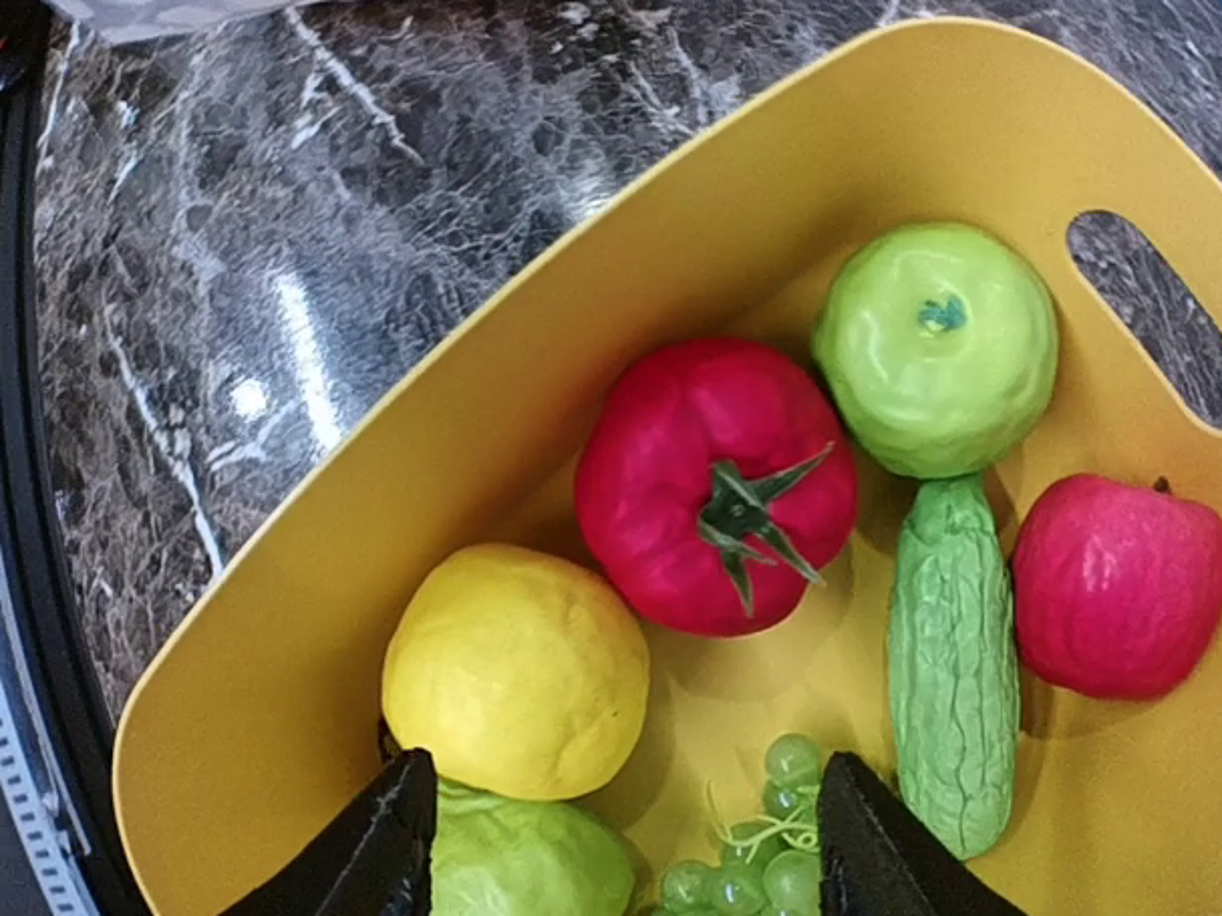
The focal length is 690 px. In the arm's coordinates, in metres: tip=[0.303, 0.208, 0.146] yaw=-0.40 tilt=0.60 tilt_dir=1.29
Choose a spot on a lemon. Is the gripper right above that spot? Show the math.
Lemon: pixel (516, 661)
Spot straight below the gripper: (655, 679)
Error right in the picture ≈ -0.033 m
Error up in the picture ≈ 0.009 m
Picture right, in the arm's axes = (cos(yaw), sin(yaw)) = (cos(-0.40), sin(-0.40)) = (0.921, -0.389)
Picture up, in the arm's axes = (-sin(yaw), cos(yaw)) = (0.389, 0.921)
Move = error right × picture right + error up × picture up = -0.033 × (0.921, -0.389) + 0.009 × (0.389, 0.921) = (-0.027, 0.021) m
Goal = tip + move = (0.303, 0.208) + (-0.027, 0.021) = (0.276, 0.229) m
Distance to move = √((-0.027)² + 0.021²) = 0.034 m
Lined up (within 0.02 m)? 0.034 ≥ 0.02, so no
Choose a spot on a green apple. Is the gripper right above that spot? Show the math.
Green apple: pixel (937, 339)
Spot straight below the gripper: (655, 679)
Error right in the picture ≈ 0.074 m
Error up in the picture ≈ 0.087 m
Picture right, in the arm's axes = (cos(yaw), sin(yaw)) = (cos(-0.40), sin(-0.40)) = (0.921, -0.389)
Picture up, in the arm's axes = (-sin(yaw), cos(yaw)) = (0.389, 0.921)
Move = error right × picture right + error up × picture up = 0.074 × (0.921, -0.389) + 0.087 × (0.389, 0.921) = (0.102, 0.051) m
Goal = tip + move = (0.303, 0.208) + (0.102, 0.051) = (0.405, 0.259) m
Distance to move = √(0.102² + 0.051²) = 0.114 m
Lined up (within 0.02 m)? 0.114 ≥ 0.02, so no
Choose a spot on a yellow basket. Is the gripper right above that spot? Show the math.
Yellow basket: pixel (1152, 810)
Spot straight below the gripper: (655, 679)
Error right in the picture ≈ 0.142 m
Error up in the picture ≈ -0.046 m
Picture right, in the arm's axes = (cos(yaw), sin(yaw)) = (cos(-0.40), sin(-0.40)) = (0.921, -0.389)
Picture up, in the arm's axes = (-sin(yaw), cos(yaw)) = (0.389, 0.921)
Move = error right × picture right + error up × picture up = 0.142 × (0.921, -0.389) + (-0.046) × (0.389, 0.921) = (0.113, -0.098) m
Goal = tip + move = (0.303, 0.208) + (0.113, -0.098) = (0.416, 0.110) m
Distance to move = √(0.113² + (-0.098)²) = 0.150 m
Lined up (within 0.02 m)? 0.150 ≥ 0.02, so no
